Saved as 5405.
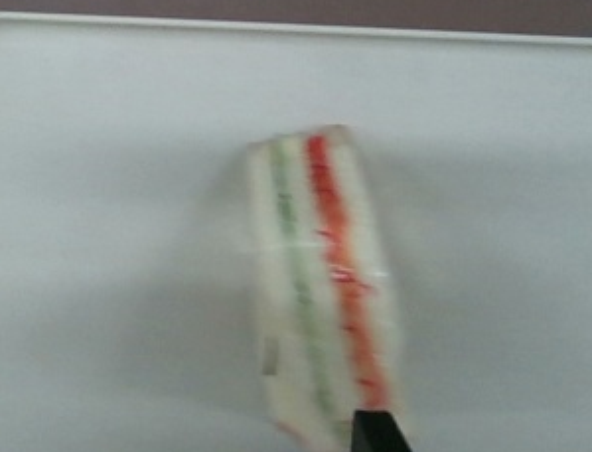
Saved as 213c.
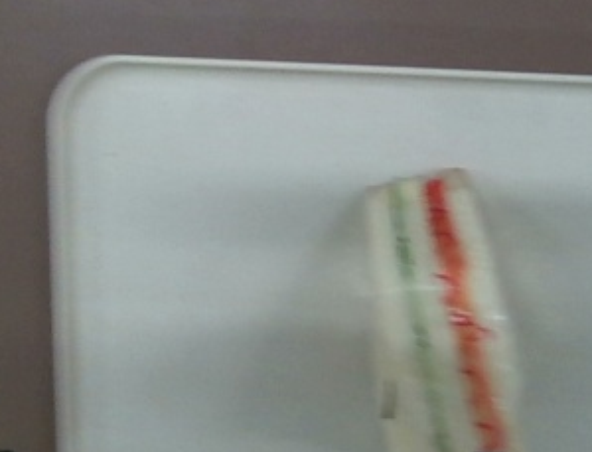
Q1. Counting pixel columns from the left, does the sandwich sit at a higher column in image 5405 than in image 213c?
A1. no

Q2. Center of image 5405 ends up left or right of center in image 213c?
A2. right

